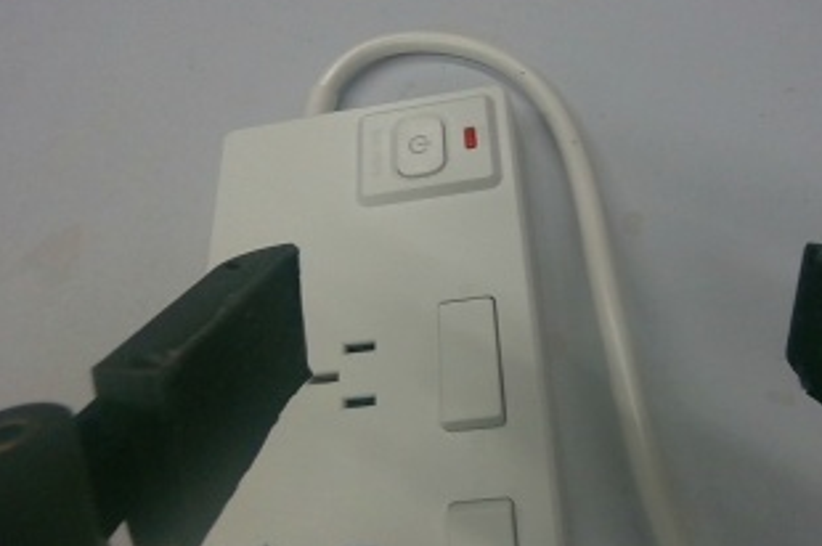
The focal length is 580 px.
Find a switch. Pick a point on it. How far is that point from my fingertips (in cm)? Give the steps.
Where the fingertips would meet: pixel (537, 268), depth ≈ 11.2 cm
Switch: pixel (470, 398), depth ≈ 12.8 cm
Forward = object depth − fingertip depth = 12.8 − 11.2 = 1.6 cm
Right of the fingertips ≈ -1.4 cm
Down from the fingertips ≈ 3.0 cm
Distance = √(forward² + right² + down²) = √(1.6² + (-1.4)² + 3.0²) = 3.7 cm
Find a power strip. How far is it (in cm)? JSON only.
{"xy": [404, 467], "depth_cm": 12.5}
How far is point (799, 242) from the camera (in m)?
0.15
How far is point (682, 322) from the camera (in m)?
0.15
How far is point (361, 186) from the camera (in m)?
0.15
